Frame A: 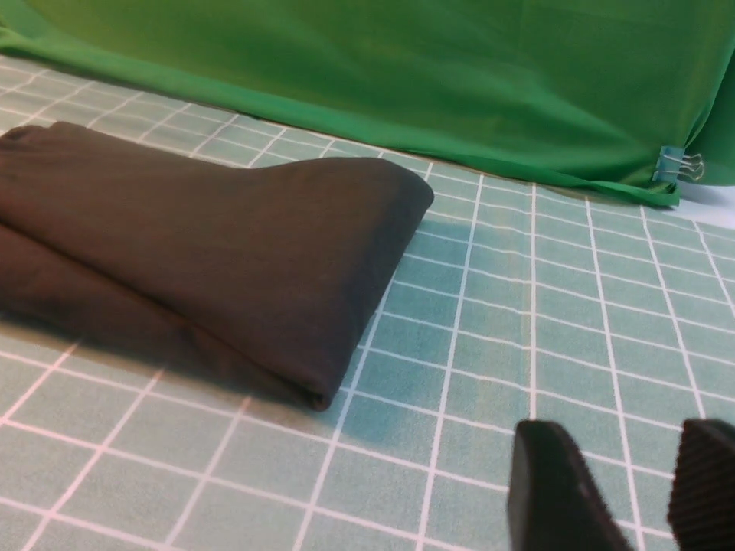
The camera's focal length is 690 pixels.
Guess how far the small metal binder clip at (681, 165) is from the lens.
I'd estimate 604 mm.
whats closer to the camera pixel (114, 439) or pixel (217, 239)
Pixel (114, 439) is in front.
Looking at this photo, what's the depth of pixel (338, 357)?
Somewhere near 324 mm.
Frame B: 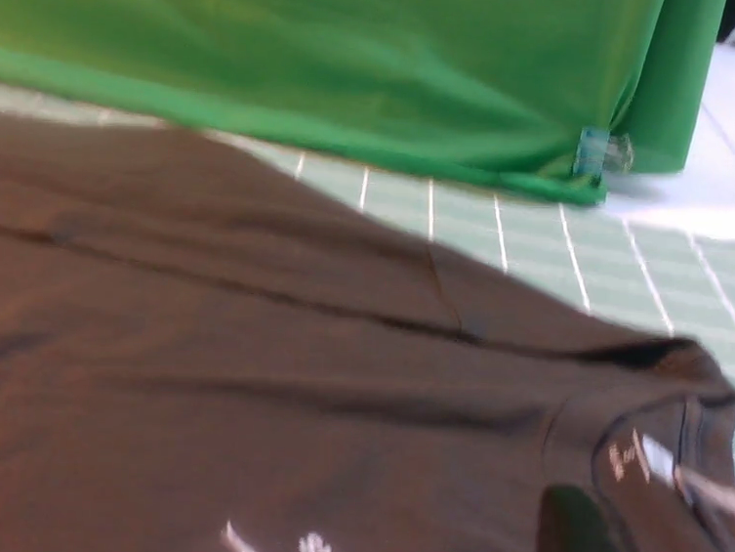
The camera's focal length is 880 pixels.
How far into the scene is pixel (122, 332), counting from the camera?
405 mm or so.
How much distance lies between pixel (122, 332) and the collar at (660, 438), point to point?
I get 246 mm.
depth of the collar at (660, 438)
About 387 mm.
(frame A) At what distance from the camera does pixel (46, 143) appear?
It's about 535 mm away.
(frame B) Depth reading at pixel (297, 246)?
It's roughly 487 mm from the lens.
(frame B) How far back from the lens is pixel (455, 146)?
It's 635 mm away.
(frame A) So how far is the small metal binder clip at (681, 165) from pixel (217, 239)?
Looks like 420 mm.
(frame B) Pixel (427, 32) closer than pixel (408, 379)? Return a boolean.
False
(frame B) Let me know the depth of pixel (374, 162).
Around 637 mm.
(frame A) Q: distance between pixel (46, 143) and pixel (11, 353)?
Looks like 251 mm.
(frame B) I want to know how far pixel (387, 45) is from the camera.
Approximately 613 mm.
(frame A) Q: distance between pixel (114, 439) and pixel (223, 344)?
I get 61 mm.
